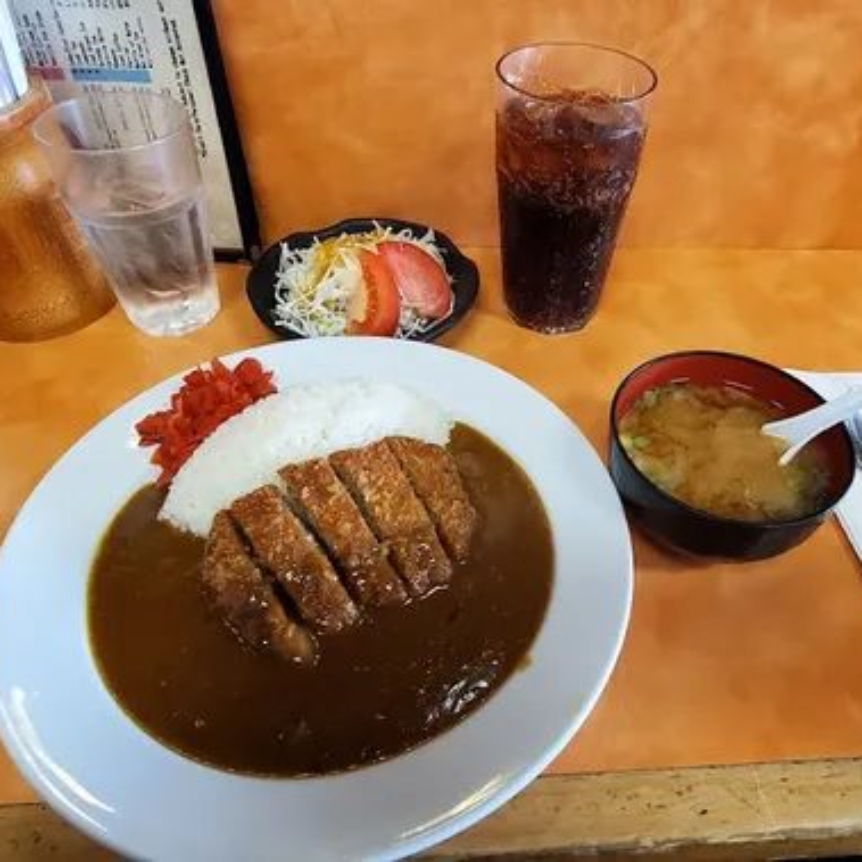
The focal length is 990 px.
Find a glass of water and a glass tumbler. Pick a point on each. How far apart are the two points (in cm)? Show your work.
Glass of water: pixel (137, 201), depth: about 53.3 cm
Glass tumbler: pixel (565, 173), depth: about 51.2 cm
Offset in the image plane: about 22.8 cm
Depth offset = 53.3 - 51.2 = 2.1 cm
Total distance = sqrt(offset in the image plane^2 + depth offset^2) = sqrt(22.8^2 + 2.1^2) = 22.9 cm
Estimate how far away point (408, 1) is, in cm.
52.6
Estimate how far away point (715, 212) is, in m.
0.627
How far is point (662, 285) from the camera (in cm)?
61.9
